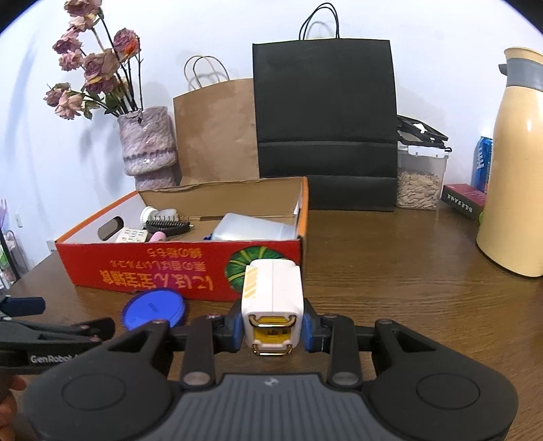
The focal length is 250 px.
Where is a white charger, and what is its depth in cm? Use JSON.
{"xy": [272, 299], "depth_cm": 12.1}
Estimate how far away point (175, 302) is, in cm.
22.7
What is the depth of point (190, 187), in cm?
42.8
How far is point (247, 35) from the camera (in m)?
0.415
